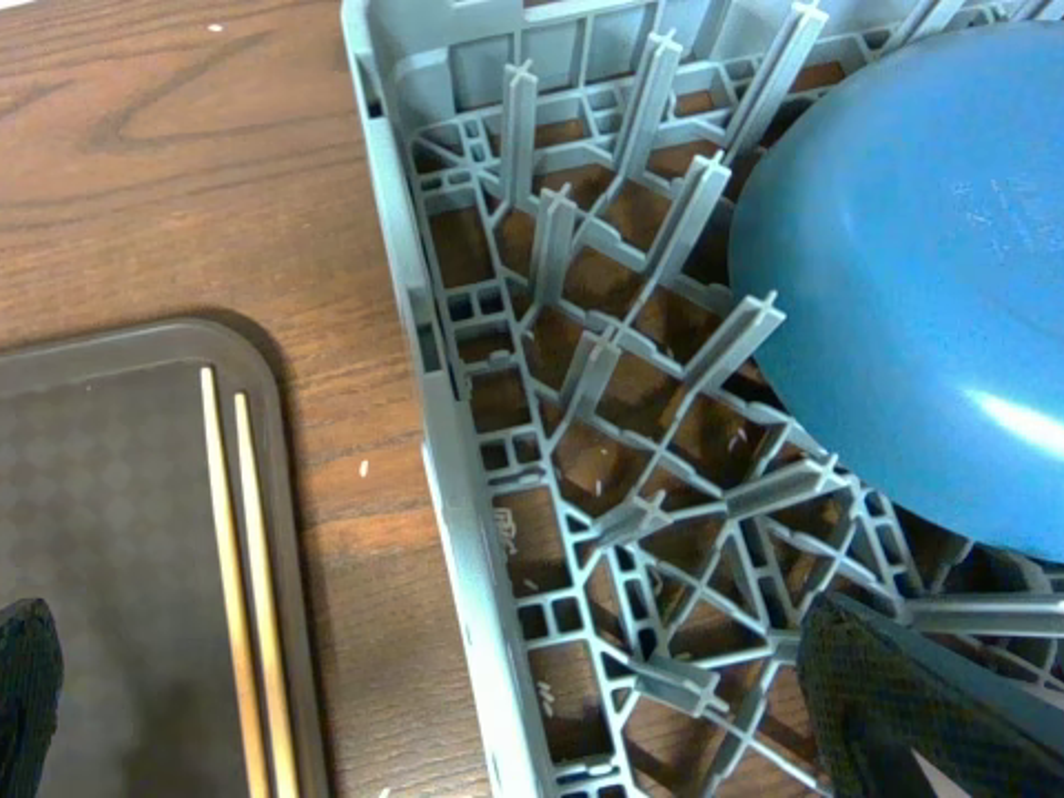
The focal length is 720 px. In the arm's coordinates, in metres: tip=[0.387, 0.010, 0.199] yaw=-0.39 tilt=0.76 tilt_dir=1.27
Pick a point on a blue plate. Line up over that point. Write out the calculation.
Blue plate: at (940, 224)
Spot straight below the gripper: (466, 649)
Gap right in the picture ~ 0.146 m
Gap up in the picture ~ 0.124 m
Picture right, in the arm's axes = (cos(yaw), sin(yaw)) = (cos(-0.39), sin(-0.39)) = (0.925, -0.380)
Picture up, in the arm's axes = (-sin(yaw), cos(yaw)) = (0.380, 0.925)
Move = gap right * picture right + gap up * picture up = 0.146 * (0.925, -0.380) + 0.124 * (0.380, 0.925) = (0.182, 0.059) m
Goal = tip + move = (0.387, 0.010) + (0.182, 0.059) = (0.569, 0.069) m
Distance to move = sqrt(0.182**2 + 0.059**2) = 0.191 m
Already lined up (within 0.02 m)? 0.191 >= 0.02, so no
